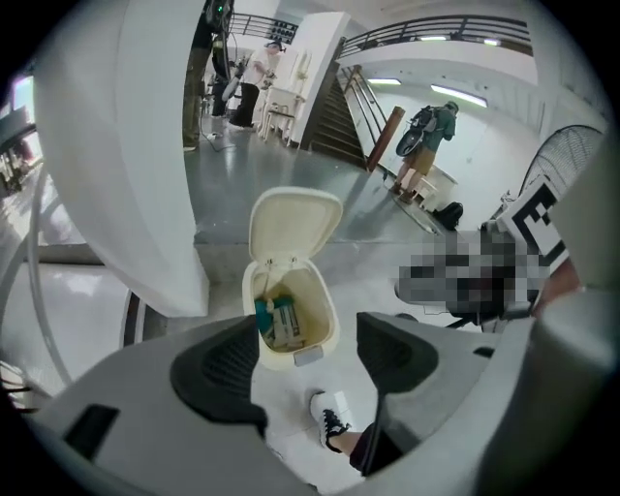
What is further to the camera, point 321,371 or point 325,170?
point 325,170

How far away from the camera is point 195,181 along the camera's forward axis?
716 mm

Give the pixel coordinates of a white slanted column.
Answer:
(145,155)

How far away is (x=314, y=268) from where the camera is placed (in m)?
0.42

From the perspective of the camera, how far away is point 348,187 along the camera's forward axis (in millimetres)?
1420

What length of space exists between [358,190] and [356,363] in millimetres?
1530

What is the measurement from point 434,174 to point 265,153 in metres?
3.02

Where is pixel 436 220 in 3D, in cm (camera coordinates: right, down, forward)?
(241.6, -45.4, 217.6)

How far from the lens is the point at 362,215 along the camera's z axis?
1.06m

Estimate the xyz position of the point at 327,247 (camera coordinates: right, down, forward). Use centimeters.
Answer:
(10.2, 1.5, 71.4)

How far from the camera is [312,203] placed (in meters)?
0.27

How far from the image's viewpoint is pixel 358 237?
2.698 ft

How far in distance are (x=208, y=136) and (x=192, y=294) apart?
6.817 ft

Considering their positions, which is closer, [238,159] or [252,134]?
[238,159]

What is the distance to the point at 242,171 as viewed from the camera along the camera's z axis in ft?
3.14

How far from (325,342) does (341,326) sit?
534 mm

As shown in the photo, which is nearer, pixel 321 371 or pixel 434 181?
pixel 321 371

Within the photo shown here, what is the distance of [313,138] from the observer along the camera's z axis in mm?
2166

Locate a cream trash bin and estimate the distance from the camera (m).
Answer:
(324, 321), 0.377 m
